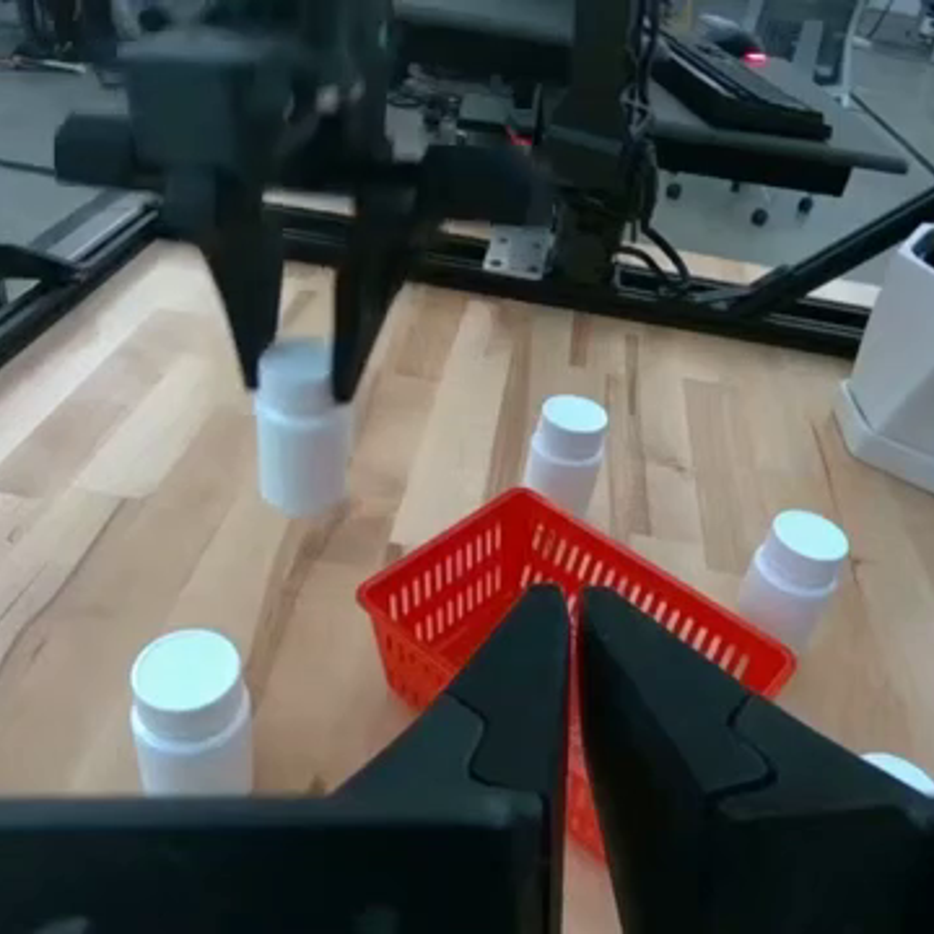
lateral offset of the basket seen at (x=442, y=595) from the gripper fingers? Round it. 4 cm to the left
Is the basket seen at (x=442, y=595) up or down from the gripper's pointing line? down
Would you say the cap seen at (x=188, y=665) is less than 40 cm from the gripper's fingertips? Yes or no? yes
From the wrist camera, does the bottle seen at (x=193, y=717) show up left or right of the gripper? left
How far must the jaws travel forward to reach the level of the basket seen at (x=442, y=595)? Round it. 25 cm
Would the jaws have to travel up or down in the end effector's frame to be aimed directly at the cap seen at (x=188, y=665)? down
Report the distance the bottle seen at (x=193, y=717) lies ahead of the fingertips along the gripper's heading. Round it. 13 cm
